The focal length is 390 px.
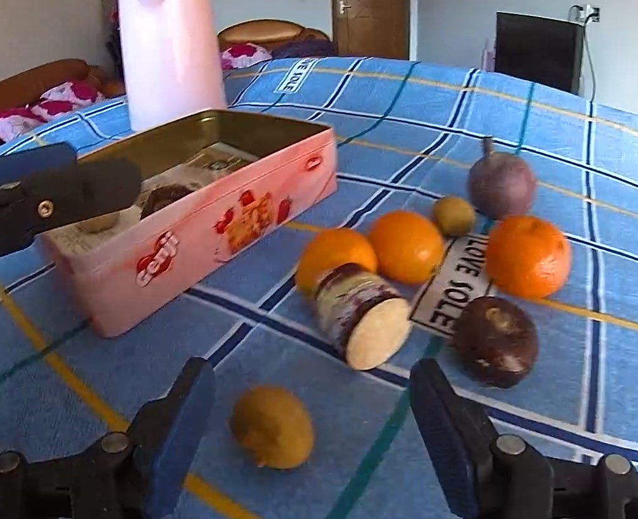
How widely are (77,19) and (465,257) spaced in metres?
4.440

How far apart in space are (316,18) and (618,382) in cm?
446.9

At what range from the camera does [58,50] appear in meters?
2.741

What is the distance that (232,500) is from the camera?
0.108m

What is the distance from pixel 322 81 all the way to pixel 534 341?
1.473ft

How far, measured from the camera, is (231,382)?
5.83 inches

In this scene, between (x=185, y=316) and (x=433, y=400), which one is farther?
(x=185, y=316)

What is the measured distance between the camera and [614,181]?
303 millimetres

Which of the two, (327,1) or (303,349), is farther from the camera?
(327,1)

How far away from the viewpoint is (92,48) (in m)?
3.246

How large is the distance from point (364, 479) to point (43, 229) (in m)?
0.129

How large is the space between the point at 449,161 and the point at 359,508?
29.6 cm

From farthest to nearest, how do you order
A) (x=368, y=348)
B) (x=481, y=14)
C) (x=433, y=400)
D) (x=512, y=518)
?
1. (x=481, y=14)
2. (x=368, y=348)
3. (x=433, y=400)
4. (x=512, y=518)

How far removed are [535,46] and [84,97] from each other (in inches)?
114.93

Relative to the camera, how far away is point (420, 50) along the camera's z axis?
12.484 feet

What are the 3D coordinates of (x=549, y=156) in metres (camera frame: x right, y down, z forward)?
(0.235, -0.104, 0.340)

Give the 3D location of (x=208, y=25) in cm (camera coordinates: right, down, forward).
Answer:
(-13.9, -29.9, 42.2)

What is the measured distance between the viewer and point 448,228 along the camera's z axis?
225mm

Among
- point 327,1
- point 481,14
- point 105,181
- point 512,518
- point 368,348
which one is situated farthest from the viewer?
point 327,1

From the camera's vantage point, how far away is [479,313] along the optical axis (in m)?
0.145

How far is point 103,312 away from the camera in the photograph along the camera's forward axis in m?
0.161

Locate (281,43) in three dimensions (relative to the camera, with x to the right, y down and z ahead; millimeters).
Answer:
(-344, -2064, 3347)

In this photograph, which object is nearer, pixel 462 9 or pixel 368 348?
pixel 368 348
